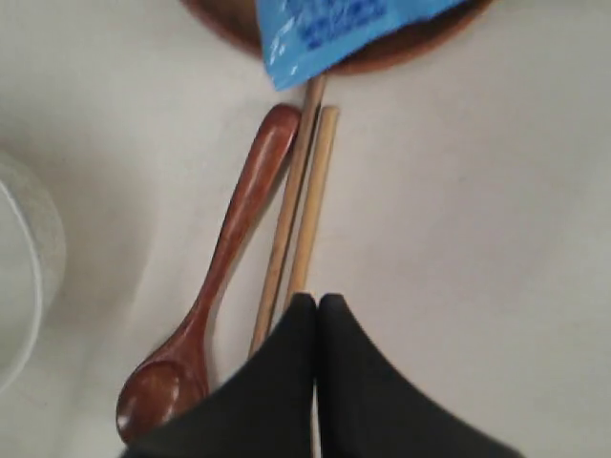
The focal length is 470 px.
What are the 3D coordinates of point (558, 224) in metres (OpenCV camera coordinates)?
(0.107, 0.006, 0.200)

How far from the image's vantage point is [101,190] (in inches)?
8.59

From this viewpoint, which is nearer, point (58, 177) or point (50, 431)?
point (58, 177)

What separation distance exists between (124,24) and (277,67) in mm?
90

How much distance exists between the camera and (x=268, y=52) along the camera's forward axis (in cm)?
15.2

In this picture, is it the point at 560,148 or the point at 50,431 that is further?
the point at 50,431

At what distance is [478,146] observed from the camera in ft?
0.647

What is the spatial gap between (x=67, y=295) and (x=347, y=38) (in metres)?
0.182

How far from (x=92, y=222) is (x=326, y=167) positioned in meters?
0.113

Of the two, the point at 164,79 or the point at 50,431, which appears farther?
the point at 50,431

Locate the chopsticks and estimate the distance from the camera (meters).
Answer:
[312,203], 0.206 meters

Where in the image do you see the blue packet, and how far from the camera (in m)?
(321, 29), 0.145 m

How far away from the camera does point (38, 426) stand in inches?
9.85

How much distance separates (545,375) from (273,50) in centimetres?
18.3

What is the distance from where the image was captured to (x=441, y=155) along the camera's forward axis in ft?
0.653

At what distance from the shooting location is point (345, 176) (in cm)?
20.5

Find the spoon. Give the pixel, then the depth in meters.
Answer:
(234,239), 0.203 meters

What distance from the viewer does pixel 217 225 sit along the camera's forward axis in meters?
0.216

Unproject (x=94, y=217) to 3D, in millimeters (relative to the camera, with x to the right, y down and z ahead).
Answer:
(-98, 3, 221)

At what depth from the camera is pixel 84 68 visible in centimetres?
20.8
